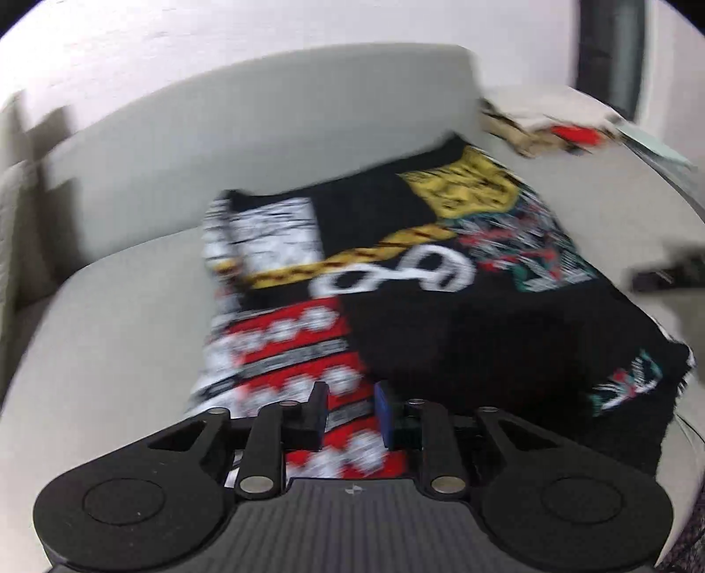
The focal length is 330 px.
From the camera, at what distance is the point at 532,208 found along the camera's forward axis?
359 mm

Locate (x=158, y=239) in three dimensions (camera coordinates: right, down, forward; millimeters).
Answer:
(-321, -118, 442)

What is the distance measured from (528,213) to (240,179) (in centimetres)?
41.1

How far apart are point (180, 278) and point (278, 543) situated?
1.272 ft

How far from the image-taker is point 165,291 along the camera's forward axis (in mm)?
348

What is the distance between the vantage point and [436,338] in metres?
0.222

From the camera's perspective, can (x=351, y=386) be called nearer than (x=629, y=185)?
Yes

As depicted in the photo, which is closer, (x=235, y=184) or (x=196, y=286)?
(x=196, y=286)

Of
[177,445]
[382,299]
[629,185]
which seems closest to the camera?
[177,445]

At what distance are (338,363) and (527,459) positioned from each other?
0.512ft

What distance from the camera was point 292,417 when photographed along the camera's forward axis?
3.80 inches

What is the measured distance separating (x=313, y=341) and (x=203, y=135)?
407mm

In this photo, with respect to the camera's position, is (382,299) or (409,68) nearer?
(382,299)

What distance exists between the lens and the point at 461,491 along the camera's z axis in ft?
0.191

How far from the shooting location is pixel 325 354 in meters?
0.217

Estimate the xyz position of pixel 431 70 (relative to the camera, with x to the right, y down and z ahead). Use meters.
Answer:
(0.110, -0.392, 0.418)

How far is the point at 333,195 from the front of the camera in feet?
1.377

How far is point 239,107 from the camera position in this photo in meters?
0.406

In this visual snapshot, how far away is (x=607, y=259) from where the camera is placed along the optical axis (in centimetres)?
29.4

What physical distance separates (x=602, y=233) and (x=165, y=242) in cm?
59.8

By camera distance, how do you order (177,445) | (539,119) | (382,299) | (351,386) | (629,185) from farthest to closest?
(539,119)
(629,185)
(382,299)
(351,386)
(177,445)

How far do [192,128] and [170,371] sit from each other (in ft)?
1.239

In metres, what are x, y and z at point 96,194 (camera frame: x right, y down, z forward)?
(-0.461, -0.209, 0.407)
